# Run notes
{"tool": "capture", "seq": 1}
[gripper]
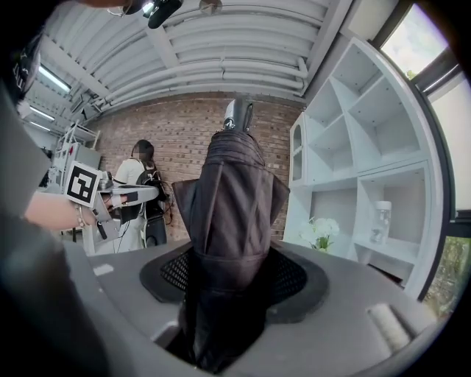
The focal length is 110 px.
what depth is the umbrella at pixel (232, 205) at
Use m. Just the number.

0.075

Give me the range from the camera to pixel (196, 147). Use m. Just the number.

1.197

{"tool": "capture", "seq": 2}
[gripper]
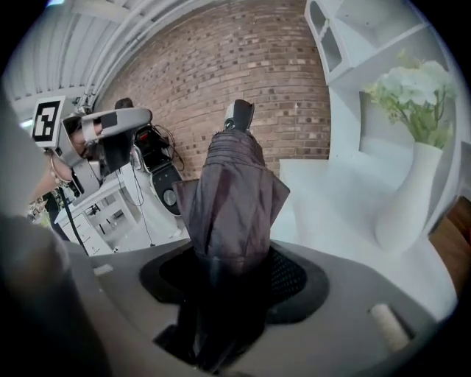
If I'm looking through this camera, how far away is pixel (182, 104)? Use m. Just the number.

0.841

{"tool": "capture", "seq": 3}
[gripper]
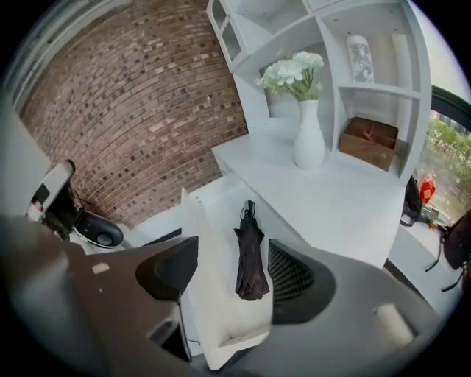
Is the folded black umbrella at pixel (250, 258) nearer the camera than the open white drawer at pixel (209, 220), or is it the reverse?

folded black umbrella

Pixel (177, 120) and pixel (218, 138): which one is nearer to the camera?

pixel (177, 120)

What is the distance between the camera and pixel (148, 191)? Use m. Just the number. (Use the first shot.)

0.209

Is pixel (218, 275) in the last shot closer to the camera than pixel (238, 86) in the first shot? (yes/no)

yes

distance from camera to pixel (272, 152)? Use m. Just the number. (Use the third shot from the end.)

1.139

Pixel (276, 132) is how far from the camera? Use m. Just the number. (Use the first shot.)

1.157

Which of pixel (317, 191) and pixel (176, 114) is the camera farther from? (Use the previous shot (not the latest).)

pixel (176, 114)

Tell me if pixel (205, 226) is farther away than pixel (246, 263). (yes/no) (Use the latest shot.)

yes

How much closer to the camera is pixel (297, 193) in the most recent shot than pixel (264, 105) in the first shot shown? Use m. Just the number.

0.939

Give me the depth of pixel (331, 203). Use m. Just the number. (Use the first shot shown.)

0.704

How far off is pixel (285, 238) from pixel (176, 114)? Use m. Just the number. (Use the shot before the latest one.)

1.261

